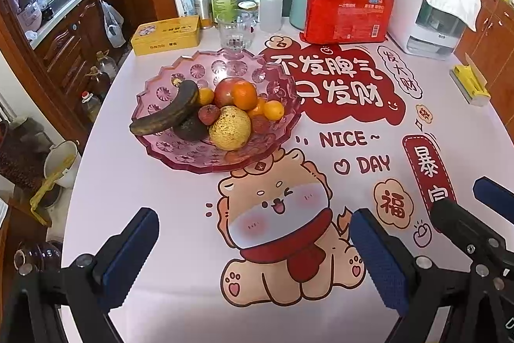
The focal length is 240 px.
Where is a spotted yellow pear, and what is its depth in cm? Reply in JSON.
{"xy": [230, 128], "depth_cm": 34.8}
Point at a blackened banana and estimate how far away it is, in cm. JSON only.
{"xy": [169, 113], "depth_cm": 32.6}
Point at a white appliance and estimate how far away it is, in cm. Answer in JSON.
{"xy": [428, 16], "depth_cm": 46.6}
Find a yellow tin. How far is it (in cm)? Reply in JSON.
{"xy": [166, 35], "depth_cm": 54.1}
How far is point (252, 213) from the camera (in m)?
0.341
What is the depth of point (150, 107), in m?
0.391
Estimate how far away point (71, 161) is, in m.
1.067
